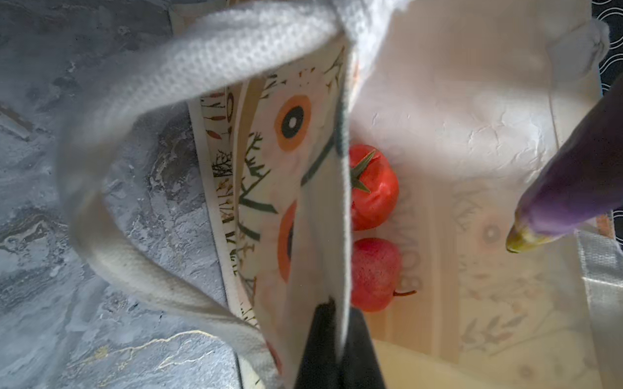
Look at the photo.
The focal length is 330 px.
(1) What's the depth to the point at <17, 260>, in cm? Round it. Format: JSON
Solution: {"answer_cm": 26}
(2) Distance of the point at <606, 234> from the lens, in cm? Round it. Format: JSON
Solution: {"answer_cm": 20}
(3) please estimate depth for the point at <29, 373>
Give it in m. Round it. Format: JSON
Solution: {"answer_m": 0.26}
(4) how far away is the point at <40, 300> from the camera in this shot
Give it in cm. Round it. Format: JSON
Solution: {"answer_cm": 26}
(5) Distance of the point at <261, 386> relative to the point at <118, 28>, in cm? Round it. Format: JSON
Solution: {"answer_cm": 33}
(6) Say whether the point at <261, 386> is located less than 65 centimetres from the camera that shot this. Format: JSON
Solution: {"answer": true}
